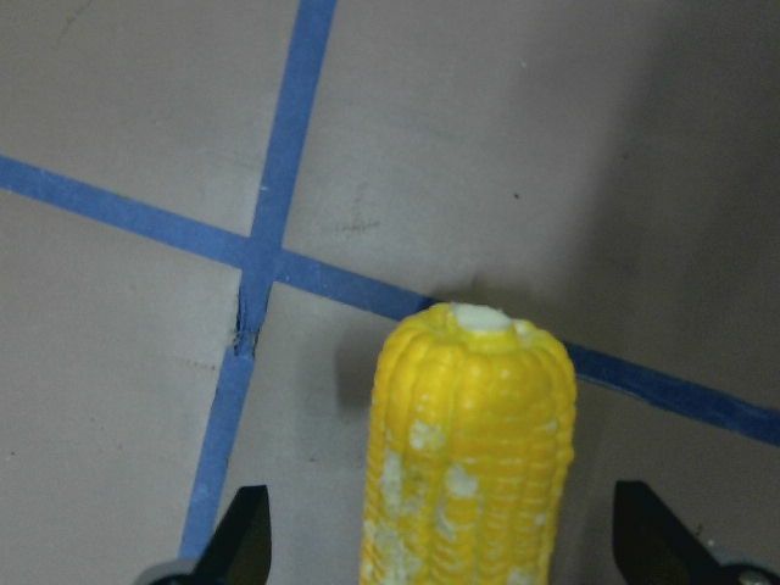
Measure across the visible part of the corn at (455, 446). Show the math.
Actual size ≈ 4.7 cm
Edges: (369, 441), (572, 455)
Size in the image = √((572 - 369)² + (455 - 441)²) = 203 px
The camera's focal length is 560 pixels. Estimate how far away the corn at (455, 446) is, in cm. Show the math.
Depth = focal length × actual size / size in the image = 560 × 4.7 / 203 = 13.0 cm
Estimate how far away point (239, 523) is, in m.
0.126
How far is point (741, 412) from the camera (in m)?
0.156
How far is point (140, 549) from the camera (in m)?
0.196
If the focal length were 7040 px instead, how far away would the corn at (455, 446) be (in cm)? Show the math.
Depth = focal length × actual size / size in the image = 7040 × 4.7 / 203 = 163.0 cm
